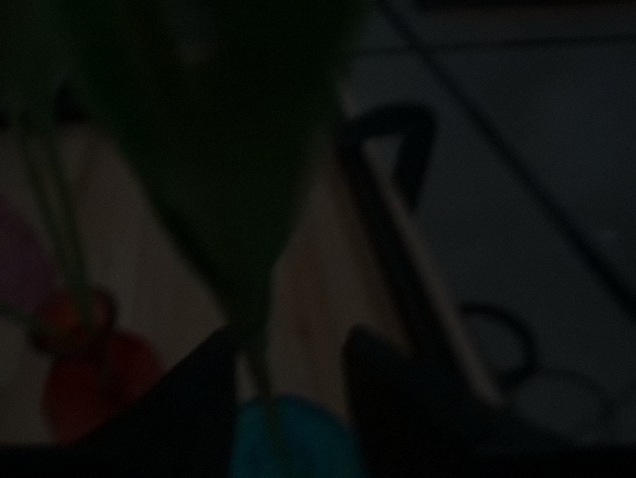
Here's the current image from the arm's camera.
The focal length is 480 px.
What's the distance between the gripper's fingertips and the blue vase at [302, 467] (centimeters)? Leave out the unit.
7.9
